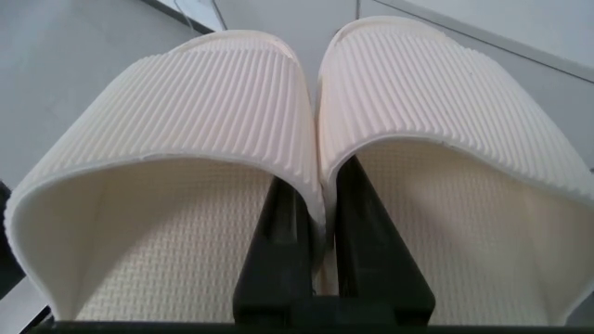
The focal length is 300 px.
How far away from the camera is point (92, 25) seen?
152.8 centimetres

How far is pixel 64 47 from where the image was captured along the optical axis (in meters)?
1.522

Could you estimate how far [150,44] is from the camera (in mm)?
1421

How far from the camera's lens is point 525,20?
0.255 m

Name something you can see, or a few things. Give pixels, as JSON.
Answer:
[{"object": "white slippers", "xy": [209, 102]}]

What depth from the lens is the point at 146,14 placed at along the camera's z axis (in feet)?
4.850

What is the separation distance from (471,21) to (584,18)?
9.0 cm

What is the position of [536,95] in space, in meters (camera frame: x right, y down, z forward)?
(0.228, -0.067, 0.277)

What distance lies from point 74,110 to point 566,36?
66.33 inches

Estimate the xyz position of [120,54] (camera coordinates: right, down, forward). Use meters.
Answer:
(-0.822, -0.539, 1.440)

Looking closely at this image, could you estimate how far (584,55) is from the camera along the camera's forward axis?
239 mm

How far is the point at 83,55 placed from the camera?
148.3 centimetres

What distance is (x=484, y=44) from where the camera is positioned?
0.270m
